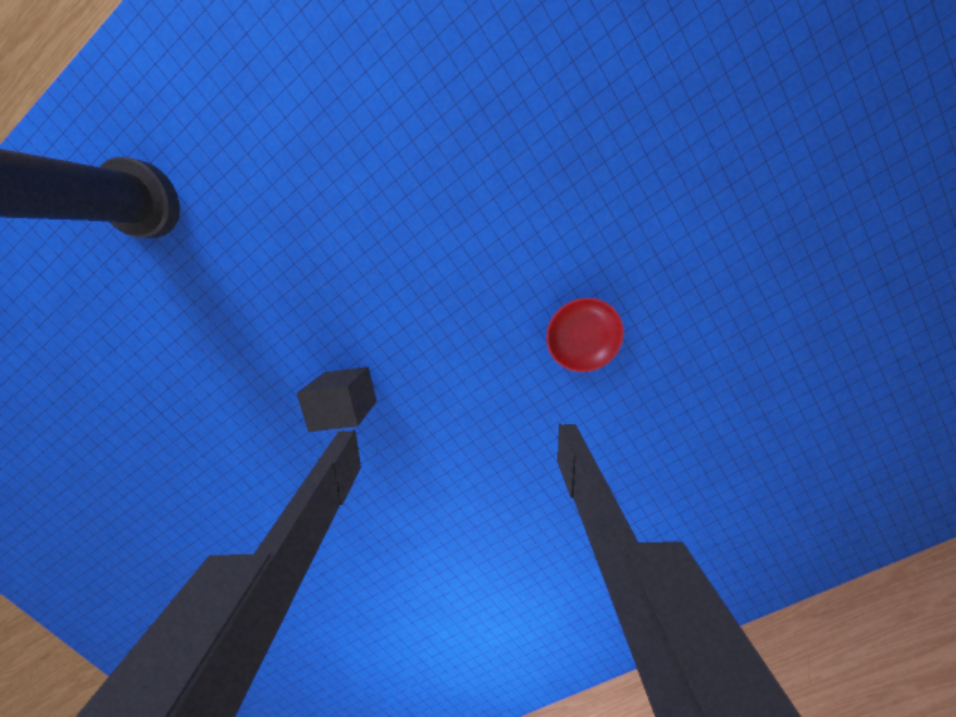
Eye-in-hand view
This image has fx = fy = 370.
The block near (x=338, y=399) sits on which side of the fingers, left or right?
Left, no doubt.
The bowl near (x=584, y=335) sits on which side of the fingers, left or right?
Right, no doubt.
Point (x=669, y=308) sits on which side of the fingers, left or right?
Right, no doubt.
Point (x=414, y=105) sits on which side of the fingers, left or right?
Left, no doubt.
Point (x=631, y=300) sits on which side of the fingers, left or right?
Right, no doubt.
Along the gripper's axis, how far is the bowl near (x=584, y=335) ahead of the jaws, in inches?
The bowl near (x=584, y=335) is 12.7 inches ahead.
